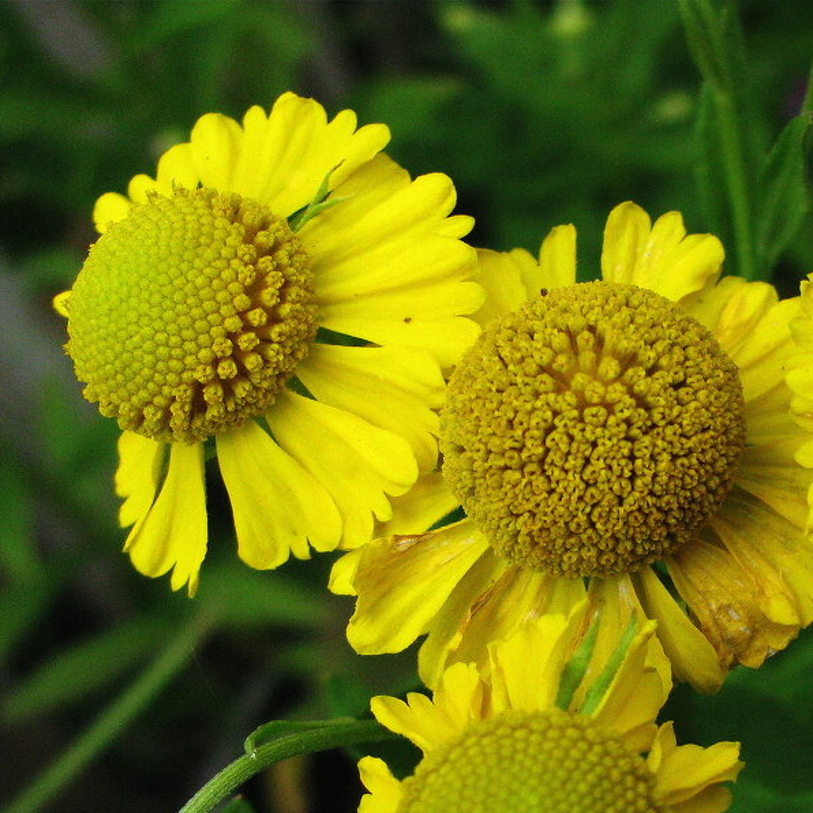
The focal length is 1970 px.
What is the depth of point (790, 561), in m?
0.089
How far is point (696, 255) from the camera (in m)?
0.092
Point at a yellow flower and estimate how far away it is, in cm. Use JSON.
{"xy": [262, 334], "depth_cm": 9.1}
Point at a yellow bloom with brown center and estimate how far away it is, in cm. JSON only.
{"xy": [606, 467], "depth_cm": 8.4}
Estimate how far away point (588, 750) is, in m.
0.080
